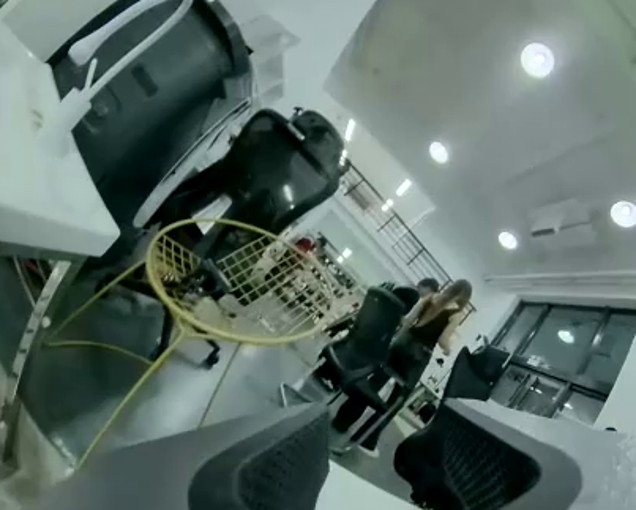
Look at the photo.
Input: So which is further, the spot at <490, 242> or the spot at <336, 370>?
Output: The spot at <490, 242>
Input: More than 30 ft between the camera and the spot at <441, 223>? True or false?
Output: False
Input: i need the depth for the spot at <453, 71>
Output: 12.2 ft
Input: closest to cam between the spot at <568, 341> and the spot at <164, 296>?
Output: The spot at <164, 296>
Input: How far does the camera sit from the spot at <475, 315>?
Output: 17.4 ft
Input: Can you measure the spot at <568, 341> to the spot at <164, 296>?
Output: 18.9 ft
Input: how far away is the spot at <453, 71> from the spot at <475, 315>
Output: 19.4 ft
